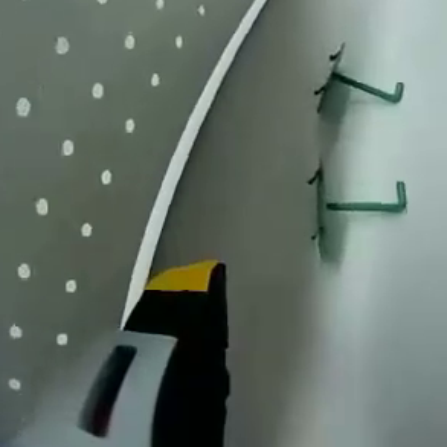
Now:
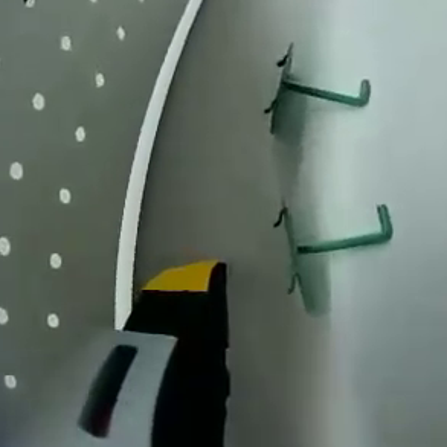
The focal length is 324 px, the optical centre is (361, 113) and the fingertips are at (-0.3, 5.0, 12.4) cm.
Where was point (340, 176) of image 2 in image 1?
[370, 153]
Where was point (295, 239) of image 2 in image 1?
[323, 197]
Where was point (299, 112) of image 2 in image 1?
[342, 100]
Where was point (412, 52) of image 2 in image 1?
[445, 65]
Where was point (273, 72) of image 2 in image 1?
[326, 64]
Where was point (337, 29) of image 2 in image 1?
[383, 39]
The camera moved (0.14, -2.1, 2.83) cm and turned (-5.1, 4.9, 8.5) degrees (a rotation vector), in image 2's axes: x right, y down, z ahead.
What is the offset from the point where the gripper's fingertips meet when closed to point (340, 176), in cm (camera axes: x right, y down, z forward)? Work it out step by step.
Same point in image 1: (370, 153)
Lens distortion: small
Corrected for the turn = (370, 153) rotated by (5.1, -4.9, -8.5) degrees = (346, 124)
Shift in y = 124 - 176 = -52 px
Pixels from centre = 124 - 113 = 11 px
Depth = (focal length · move down - pixels from centre · move ahead) / shift = (324 · (-2.1) - 11 · 2.83) / (-52) = (-680.4 - 31.13) / (-52) = -711.53 / (-52) = 13.7 cm
Right of the camera = (x - centre x) · depth / focal length = (340 - 361) · 13.7 / 324 = -0.9 cm
Down from the camera = (y - centre y) · depth / focal length = (176 - 113) · 13.7 / 324 = 2.7 cm
From the fingertips = (right, down, depth) - fingertips = (-0.9, 2.7, 13.7) - (-0.3, 5.0, 12.4) = (-0.6, -2.3, 1.3) cm
Between the fingers? no
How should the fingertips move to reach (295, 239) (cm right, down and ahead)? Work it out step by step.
Same point in image 1: (323, 197)
Lens distortion: too large to triangulate
Depth by eye ≈ 12.5 cm
Right of the camera ≈ -2.7 cm
Down from the camera ≈ 5.2 cm
From the fingertips = (right, down, depth) - fingertips = (-2.7, 5.2, 12.5) - (-0.3, 5.0, 12.4) = (-2.4, 0.2, 0.1) cm
Between the fingers? maybe
